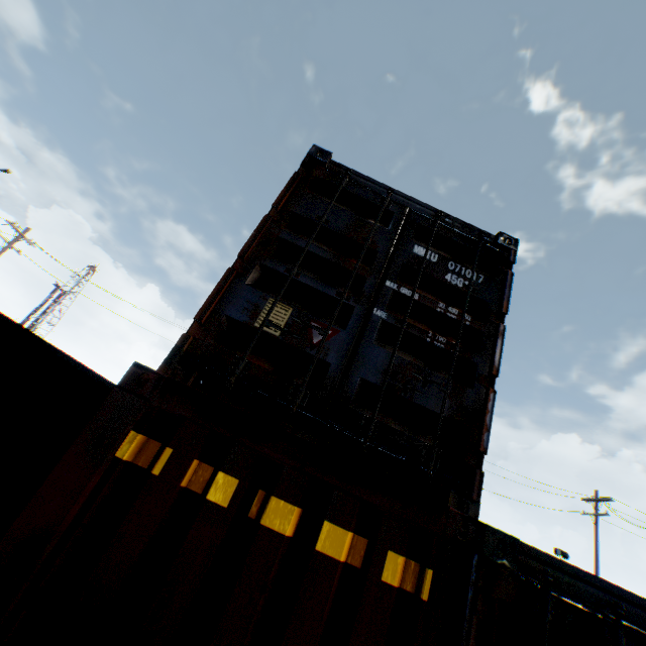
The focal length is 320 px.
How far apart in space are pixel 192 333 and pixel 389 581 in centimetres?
216

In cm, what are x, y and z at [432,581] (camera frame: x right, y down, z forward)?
(68, 161, 201)

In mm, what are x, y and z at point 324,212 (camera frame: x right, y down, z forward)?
(16, -1149, 3357)

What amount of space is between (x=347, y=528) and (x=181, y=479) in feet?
3.54

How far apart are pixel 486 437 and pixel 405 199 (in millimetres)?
2638

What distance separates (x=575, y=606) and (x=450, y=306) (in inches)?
92.5

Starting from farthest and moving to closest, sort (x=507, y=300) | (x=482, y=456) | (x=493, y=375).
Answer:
(x=507, y=300), (x=493, y=375), (x=482, y=456)

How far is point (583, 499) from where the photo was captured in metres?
20.7

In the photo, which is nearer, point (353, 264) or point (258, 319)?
point (258, 319)

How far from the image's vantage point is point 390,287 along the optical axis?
316cm

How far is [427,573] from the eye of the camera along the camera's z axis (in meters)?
2.02

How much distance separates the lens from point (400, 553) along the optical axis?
204 cm

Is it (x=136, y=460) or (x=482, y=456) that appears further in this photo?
(x=482, y=456)

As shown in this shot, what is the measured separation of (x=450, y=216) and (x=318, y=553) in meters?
3.54

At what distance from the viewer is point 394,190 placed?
12.0ft

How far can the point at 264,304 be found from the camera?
2.83 metres

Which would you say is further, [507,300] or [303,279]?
[507,300]

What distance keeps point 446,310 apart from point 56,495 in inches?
127

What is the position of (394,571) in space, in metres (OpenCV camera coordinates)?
(0.44, 1.53, 1.99)

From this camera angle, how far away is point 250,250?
9.85ft

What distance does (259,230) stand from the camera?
3066 millimetres

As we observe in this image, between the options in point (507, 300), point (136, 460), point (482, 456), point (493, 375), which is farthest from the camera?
point (507, 300)

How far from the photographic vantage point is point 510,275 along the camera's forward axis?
3.46 m
